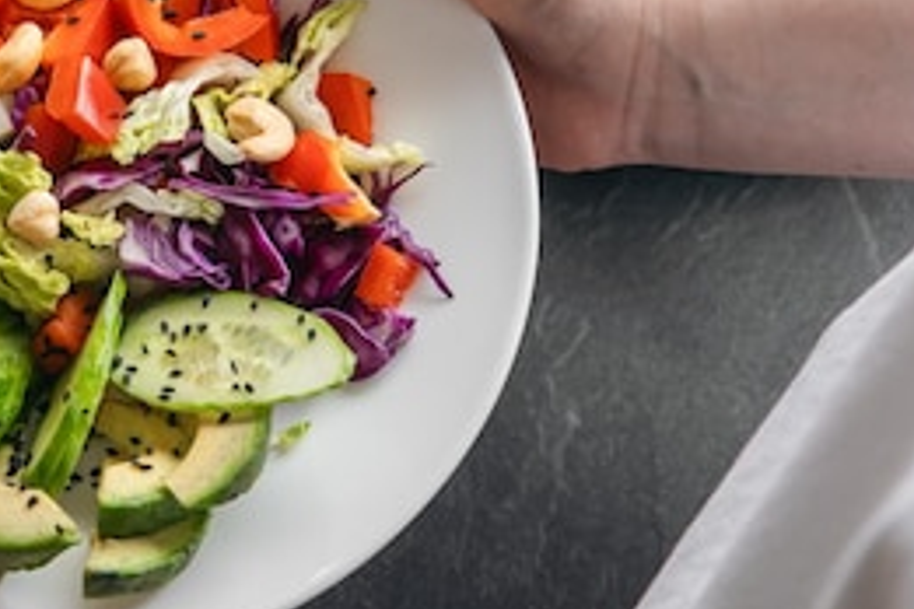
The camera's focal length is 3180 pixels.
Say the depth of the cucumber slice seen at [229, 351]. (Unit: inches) 31.8
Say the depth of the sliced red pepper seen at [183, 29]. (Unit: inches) 33.3
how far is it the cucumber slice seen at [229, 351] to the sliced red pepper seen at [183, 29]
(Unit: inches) 3.6
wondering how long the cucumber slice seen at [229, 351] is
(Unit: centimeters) 6.1
